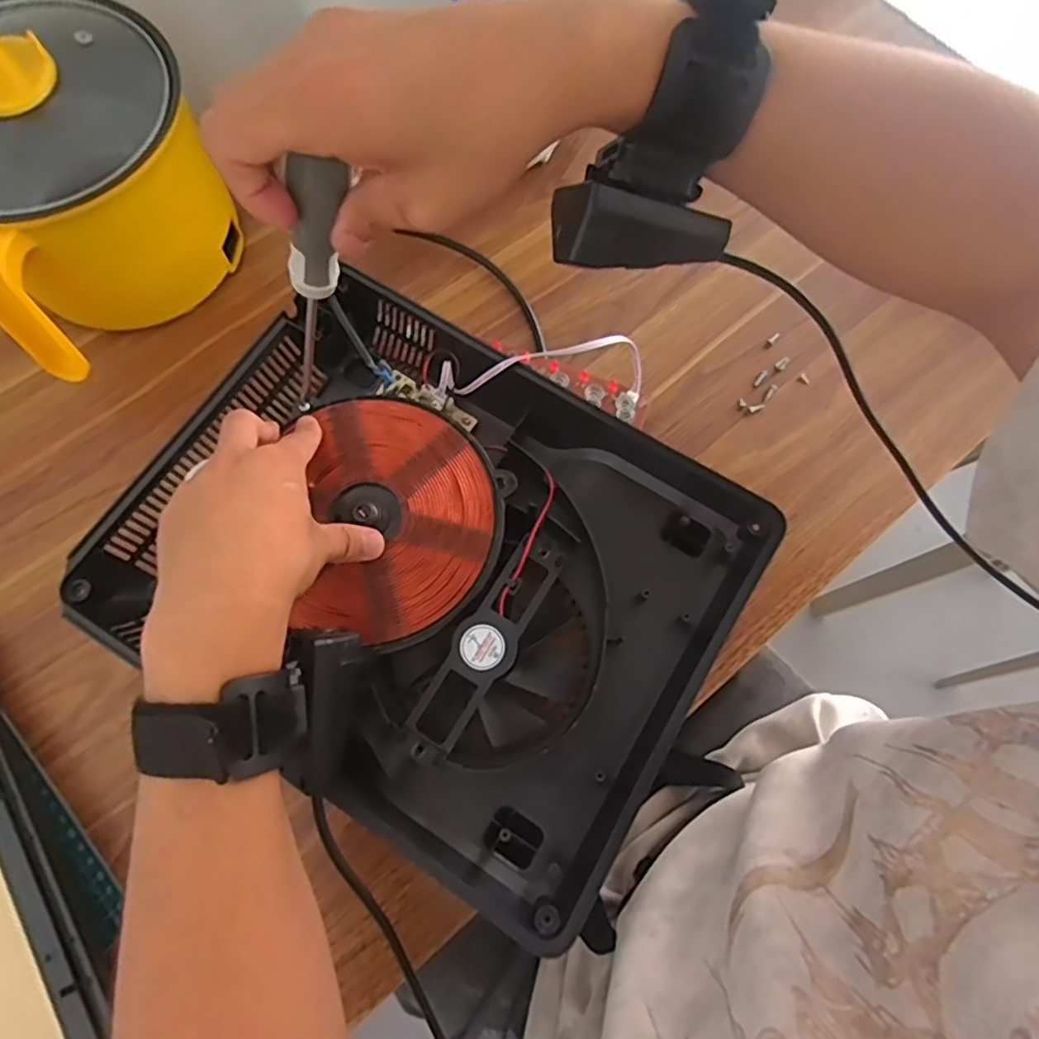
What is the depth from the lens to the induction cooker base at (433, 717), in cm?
38.2
